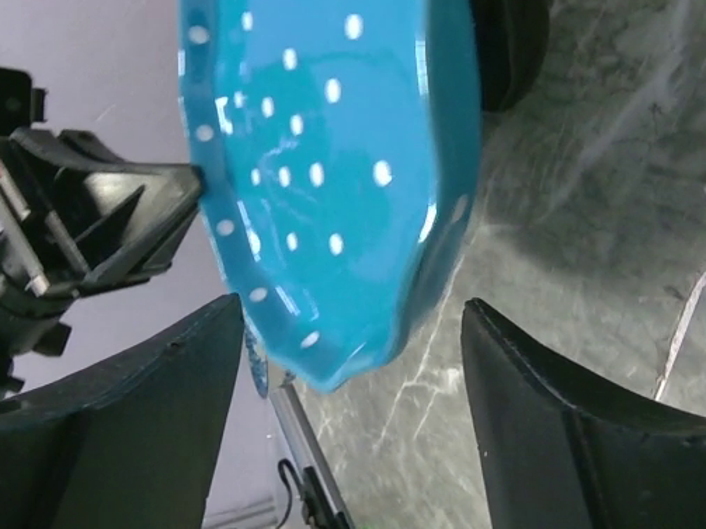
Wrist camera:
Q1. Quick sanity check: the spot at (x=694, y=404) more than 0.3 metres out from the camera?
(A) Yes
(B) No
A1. B

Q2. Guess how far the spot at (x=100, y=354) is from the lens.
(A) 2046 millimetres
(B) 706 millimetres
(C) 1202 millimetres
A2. B

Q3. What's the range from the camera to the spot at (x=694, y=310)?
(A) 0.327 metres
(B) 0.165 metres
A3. B

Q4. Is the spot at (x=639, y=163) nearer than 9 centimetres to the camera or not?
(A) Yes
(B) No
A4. B

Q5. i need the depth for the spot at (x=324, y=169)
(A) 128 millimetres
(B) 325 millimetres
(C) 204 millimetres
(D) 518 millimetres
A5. C

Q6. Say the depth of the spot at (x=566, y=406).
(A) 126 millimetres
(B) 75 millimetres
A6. B

